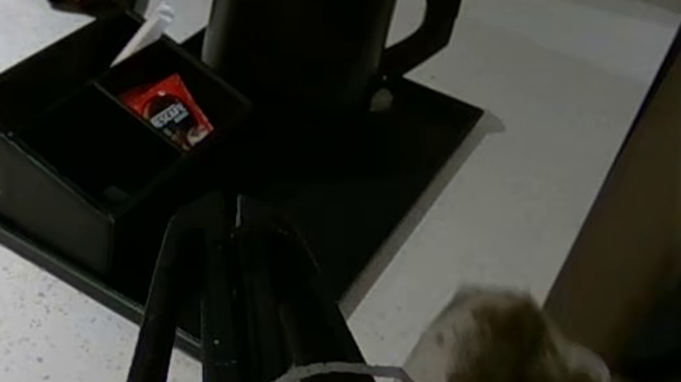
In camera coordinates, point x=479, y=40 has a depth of 33.7 in.
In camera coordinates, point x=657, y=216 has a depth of 43.7 in.
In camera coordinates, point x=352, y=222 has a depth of 23.4 in.
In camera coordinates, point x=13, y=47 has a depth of 26.6 in.
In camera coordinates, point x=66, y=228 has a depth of 18.6 in.
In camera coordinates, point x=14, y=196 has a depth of 19.0 in.
